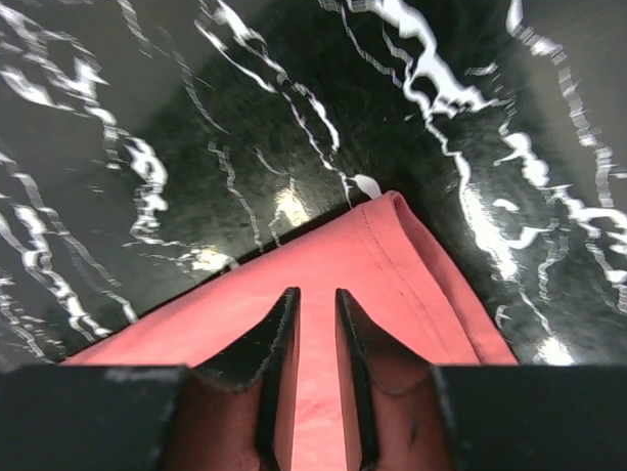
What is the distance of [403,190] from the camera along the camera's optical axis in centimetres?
19.9

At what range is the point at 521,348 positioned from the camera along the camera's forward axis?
226mm

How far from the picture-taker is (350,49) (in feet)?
0.574

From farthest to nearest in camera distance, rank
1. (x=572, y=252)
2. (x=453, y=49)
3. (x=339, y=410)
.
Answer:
(x=339, y=410)
(x=572, y=252)
(x=453, y=49)

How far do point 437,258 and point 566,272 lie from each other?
0.065 meters

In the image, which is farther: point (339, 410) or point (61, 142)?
point (339, 410)

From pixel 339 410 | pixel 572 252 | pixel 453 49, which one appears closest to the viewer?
pixel 453 49

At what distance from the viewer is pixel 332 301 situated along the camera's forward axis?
0.236m

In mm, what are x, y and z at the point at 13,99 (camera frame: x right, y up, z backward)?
(-167, 75, -225)

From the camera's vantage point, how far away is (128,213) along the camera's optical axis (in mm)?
244

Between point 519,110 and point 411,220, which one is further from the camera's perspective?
point 411,220

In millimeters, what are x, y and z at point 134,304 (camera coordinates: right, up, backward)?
(-125, -48, -280)

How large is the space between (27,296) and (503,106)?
0.342 metres

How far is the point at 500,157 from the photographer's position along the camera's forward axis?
18.1 cm

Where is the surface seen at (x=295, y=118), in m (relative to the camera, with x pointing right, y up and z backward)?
(-0.009, 0.056, -0.194)

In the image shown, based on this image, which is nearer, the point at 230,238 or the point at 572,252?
the point at 572,252

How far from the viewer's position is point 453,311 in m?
0.221

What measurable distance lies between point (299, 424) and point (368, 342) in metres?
0.241

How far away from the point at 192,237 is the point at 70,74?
10.5 cm

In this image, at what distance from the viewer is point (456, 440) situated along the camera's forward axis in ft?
0.098

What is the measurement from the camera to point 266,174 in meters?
0.212

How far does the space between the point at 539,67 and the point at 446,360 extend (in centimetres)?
16.5

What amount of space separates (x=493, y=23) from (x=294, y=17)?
0.270ft
